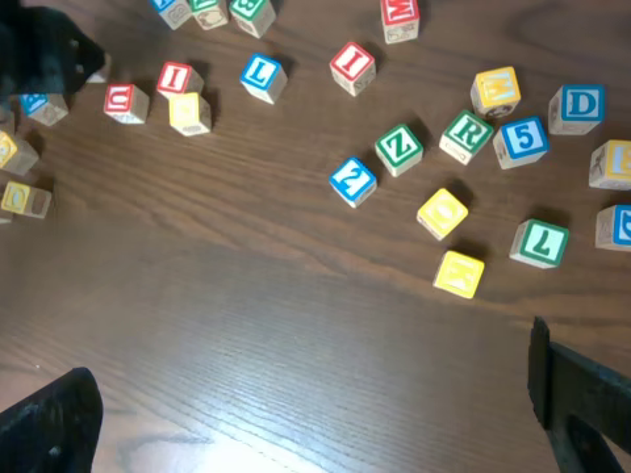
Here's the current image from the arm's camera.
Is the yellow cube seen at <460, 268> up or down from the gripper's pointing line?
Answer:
down
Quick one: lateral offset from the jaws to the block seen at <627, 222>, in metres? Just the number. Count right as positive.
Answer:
0.244
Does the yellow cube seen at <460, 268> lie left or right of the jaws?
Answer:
right
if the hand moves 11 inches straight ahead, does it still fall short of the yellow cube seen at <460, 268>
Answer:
No
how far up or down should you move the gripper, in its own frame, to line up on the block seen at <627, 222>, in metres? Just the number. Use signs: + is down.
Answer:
0.052
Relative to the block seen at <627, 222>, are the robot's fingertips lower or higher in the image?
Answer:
Lower
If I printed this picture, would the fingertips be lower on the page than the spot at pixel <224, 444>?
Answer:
No
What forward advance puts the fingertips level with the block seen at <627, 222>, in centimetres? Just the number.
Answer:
22.2
